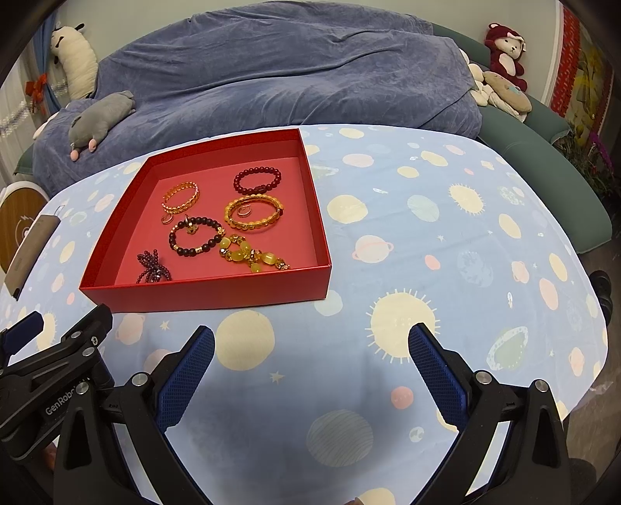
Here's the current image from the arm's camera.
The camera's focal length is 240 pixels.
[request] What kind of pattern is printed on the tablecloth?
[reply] Planets, suns, stars and dots
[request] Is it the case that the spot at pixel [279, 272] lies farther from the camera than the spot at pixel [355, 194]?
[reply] no
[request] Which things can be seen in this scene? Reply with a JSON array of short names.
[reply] ["red open box", "beaded bracelets", "light blue tablecloth", "black gripper arms", "green sofa", "blue-grey sofa cover", "stuffed toys", "curtain"]
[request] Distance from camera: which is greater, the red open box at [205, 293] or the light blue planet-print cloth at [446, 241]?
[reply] the light blue planet-print cloth
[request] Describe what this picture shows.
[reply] Robot grippers reach over a table where an open box holds several pieces of beaded jewelry, with a covered sofa and stuffed toys behind it.
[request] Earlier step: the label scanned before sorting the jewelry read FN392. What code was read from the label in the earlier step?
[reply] The label read FN392.
